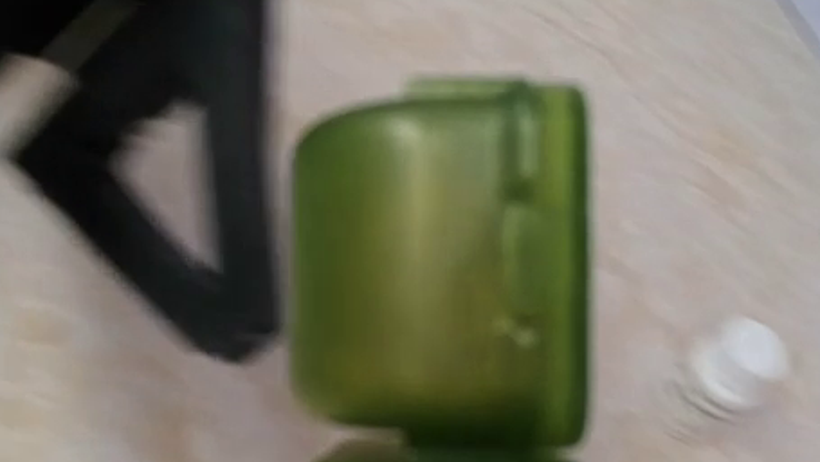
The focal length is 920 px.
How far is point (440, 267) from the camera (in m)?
0.069
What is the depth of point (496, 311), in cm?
6.8
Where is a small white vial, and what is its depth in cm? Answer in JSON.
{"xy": [736, 369], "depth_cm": 36.4}
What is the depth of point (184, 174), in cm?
39.4
